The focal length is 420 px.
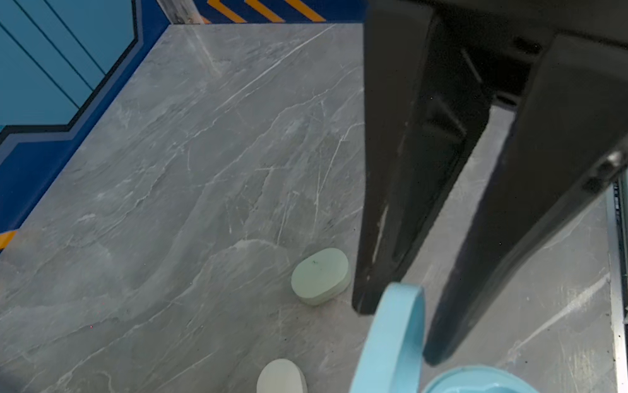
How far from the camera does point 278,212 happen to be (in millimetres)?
502

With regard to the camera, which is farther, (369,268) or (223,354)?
(223,354)

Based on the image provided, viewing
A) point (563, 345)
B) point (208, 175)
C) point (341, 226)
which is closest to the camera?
point (563, 345)

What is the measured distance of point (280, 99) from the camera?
0.607 metres

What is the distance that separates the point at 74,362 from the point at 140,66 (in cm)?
46.4

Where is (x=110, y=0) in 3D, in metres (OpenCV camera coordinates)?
(-0.333, -0.304, 0.725)

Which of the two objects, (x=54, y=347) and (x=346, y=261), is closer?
(x=346, y=261)

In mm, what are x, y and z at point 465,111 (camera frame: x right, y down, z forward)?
(48, -25, 128)

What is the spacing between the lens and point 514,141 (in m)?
0.087

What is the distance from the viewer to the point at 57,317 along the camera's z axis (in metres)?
0.510

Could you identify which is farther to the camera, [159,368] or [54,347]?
[54,347]

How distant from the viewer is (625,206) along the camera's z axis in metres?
0.387

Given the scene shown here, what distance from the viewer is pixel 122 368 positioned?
45.3 cm

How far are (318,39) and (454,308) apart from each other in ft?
2.010

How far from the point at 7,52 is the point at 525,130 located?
70.3 cm

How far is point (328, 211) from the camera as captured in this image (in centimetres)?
48.2

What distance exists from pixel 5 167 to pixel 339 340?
0.515 meters

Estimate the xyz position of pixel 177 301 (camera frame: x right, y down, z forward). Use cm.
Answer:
(-14.3, 10.4, 47.6)

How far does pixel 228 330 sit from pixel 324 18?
0.537 m

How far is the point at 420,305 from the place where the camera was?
0.370ft

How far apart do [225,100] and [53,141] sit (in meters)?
0.265

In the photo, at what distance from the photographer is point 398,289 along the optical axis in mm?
111

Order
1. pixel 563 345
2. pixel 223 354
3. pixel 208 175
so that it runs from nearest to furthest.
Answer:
1. pixel 563 345
2. pixel 223 354
3. pixel 208 175
